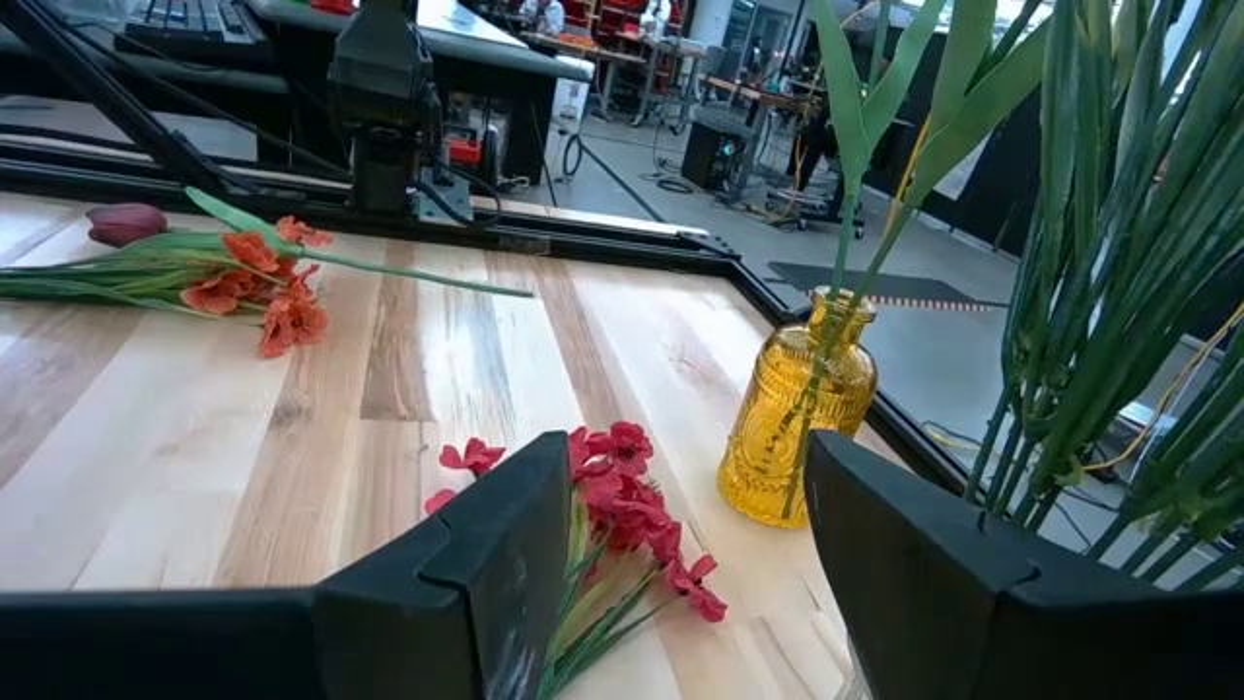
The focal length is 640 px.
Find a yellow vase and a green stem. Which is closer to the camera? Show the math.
Yellow vase: pixel (762, 465), depth ≈ 34.5 cm
Green stem: pixel (308, 253), depth ≈ 44.1 cm
Depths: 34.5 < 44.1
Closer to the camera: yellow vase
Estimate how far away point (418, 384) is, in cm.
39.6
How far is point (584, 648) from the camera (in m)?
0.252
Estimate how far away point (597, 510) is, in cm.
27.9
